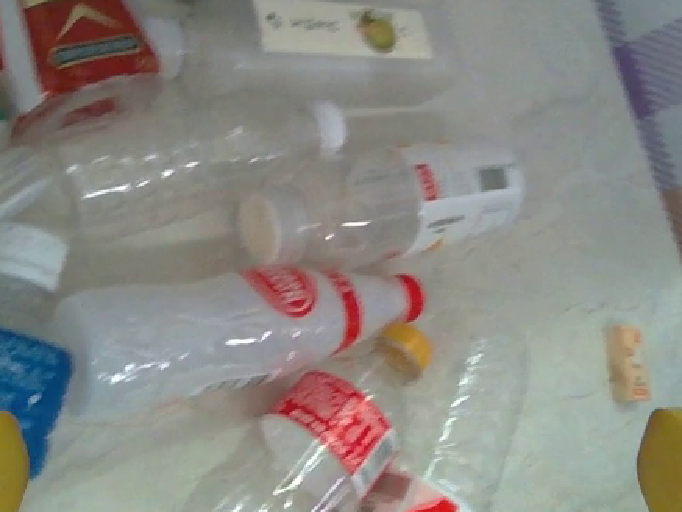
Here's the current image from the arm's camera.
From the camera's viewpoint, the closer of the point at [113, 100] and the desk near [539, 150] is the point at [113, 100].
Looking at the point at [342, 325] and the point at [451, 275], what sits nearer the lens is the point at [342, 325].
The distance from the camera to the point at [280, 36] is 0.306 metres.
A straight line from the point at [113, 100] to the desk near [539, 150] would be 0.376 metres long.
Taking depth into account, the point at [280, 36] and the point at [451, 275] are 0.205 metres apart.
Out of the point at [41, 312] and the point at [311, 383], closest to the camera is the point at [41, 312].
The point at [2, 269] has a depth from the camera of 0.224 metres.
